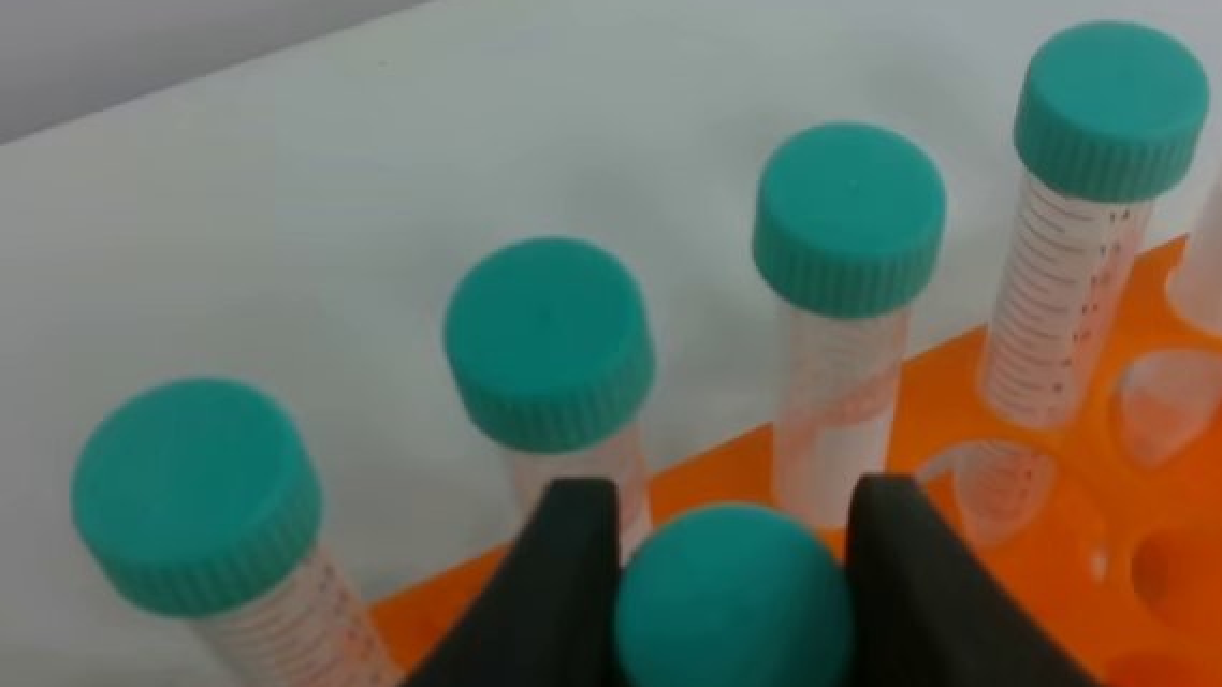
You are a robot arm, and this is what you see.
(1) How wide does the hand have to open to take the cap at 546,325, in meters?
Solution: roughly 0.019 m
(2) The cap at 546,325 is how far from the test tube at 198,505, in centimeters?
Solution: They're about 3.5 cm apart.
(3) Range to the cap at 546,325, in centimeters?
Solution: The cap at 546,325 sits about 12.6 cm away.
